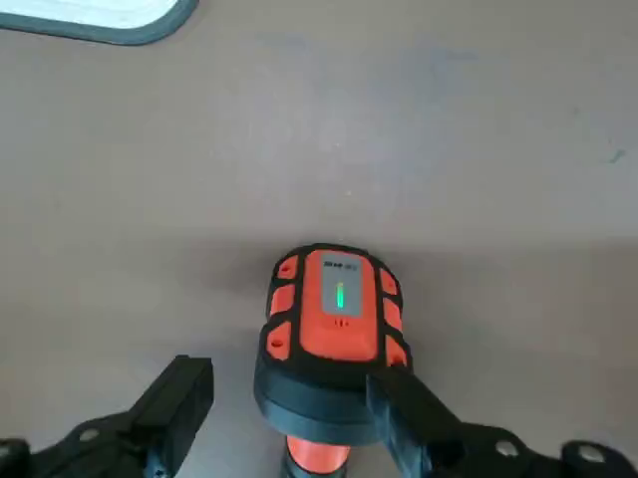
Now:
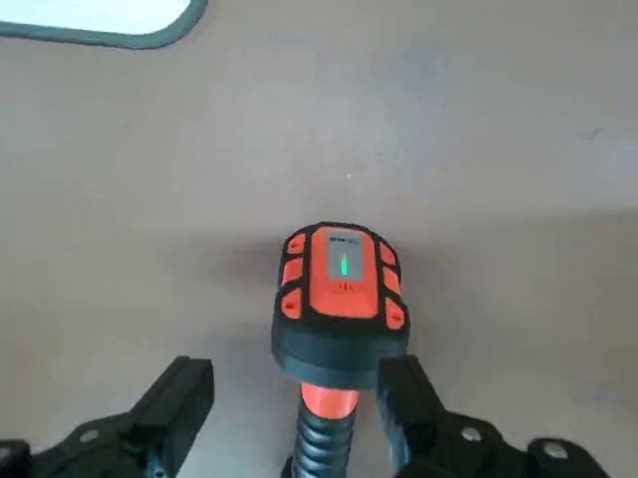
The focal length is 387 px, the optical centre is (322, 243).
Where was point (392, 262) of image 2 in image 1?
[393, 291]
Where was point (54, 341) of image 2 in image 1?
[15, 362]
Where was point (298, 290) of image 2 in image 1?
[287, 324]
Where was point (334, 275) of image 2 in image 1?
[328, 308]
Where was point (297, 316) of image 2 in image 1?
[284, 356]
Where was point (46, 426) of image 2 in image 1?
hidden
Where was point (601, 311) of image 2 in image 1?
[618, 349]
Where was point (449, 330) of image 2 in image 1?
[451, 364]
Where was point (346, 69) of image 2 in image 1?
[350, 76]
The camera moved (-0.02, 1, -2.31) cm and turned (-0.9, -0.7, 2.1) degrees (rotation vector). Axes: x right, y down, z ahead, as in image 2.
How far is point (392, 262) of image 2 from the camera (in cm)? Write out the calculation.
In image 1: (393, 291)
Lens distortion: small
With the camera's turn undone = (393, 291) rotated by (0.9, 0.7, -2.1) degrees = (399, 282)
Parallax in y = 282 - 262 = 20 px
Pixels from centre = 282 - 243 = 39 px
Depth = (focal length × move down - pixels from centre × move ahead) / parallax = (387 × 1 - 39 × (-2.31)) / 20 = (387 - (-90.09)) / 20 = 477.09 / 20 = 23.9 cm
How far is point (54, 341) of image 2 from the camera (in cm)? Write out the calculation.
In image 1: (15, 362)
Lens distortion: small
With the camera's turn undone = (15, 362) rotated by (0.9, 0.7, -2.1) degrees = (28, 365)
Parallax in x = 28 - 54 = -26 px
Pixels from centre = 28 - 322 = -294 px
Depth = (focal length × move right - pixels from centre × move ahead) / parallax = (387 × (-0.02) - (-294) × (-2.31)) / (-26) = (-7.74 - 679.14) / (-26) = -686.88 / (-26) = 26.4 cm
